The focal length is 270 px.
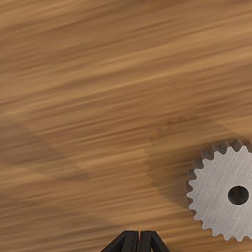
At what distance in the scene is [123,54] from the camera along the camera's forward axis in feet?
0.426

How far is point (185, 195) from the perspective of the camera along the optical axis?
0.135 metres

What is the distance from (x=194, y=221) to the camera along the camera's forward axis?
0.137 m

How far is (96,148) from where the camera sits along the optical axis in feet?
0.459

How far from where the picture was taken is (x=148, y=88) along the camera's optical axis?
0.427 ft

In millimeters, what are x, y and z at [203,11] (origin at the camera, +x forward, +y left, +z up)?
(120, -35, 50)

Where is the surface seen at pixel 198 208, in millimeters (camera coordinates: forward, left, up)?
(119, -33, -38)

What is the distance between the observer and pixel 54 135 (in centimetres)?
14.3

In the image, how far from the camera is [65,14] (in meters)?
0.132

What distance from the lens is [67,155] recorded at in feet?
0.471

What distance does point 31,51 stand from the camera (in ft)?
0.453
